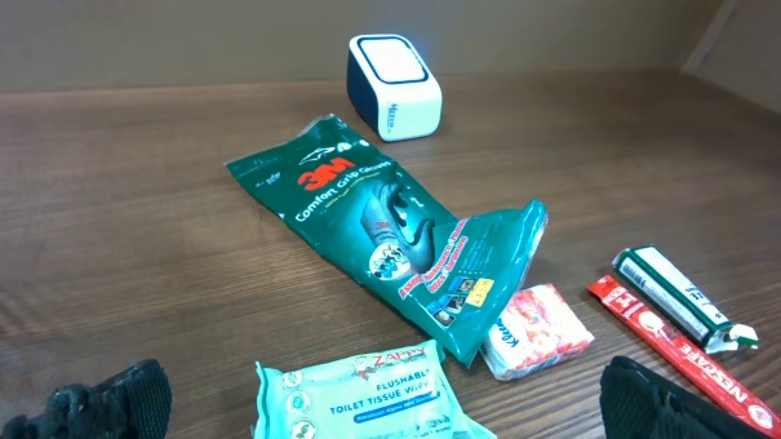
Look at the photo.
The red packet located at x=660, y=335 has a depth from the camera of 319 millimeters.
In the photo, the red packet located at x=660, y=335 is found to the right of the gripper.
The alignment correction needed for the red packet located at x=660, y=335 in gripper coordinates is 211 millimeters to the right and 138 millimeters down.
